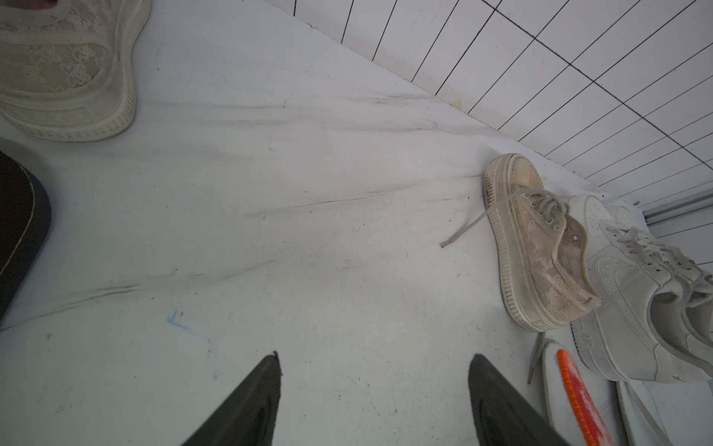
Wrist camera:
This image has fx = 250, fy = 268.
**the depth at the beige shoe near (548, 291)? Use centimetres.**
29.2

